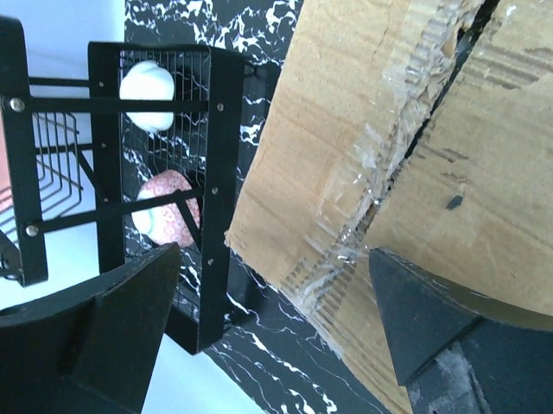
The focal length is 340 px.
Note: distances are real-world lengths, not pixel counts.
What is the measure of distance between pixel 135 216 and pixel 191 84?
0.657ft

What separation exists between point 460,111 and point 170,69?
470mm

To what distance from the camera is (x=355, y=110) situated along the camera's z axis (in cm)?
13.6

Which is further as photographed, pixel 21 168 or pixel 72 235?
pixel 72 235

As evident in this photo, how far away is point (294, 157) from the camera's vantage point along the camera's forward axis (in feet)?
0.535

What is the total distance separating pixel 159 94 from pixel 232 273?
269 millimetres

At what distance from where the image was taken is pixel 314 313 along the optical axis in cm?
17.3

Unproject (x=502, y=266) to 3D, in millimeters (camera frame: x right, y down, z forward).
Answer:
(78, 20, 116)

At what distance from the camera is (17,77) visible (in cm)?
22.8

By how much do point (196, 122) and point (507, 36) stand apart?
0.427 meters

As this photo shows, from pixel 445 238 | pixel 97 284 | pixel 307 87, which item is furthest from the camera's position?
pixel 307 87

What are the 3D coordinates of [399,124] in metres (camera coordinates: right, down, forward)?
(0.046, -0.032, 0.126)

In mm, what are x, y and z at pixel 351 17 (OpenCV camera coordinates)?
(29, -75, 130)

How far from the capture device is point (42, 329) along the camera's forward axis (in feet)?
0.222

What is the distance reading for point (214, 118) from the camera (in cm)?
36.6

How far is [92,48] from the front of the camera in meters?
0.494

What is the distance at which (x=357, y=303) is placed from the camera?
15.4cm

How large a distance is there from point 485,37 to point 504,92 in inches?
0.74

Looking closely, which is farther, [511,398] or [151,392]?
[151,392]

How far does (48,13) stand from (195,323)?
51.3cm

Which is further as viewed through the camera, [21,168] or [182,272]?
[182,272]

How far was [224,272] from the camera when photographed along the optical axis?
18.29 inches

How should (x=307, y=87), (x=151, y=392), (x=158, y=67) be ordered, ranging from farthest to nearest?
(x=151, y=392)
(x=158, y=67)
(x=307, y=87)
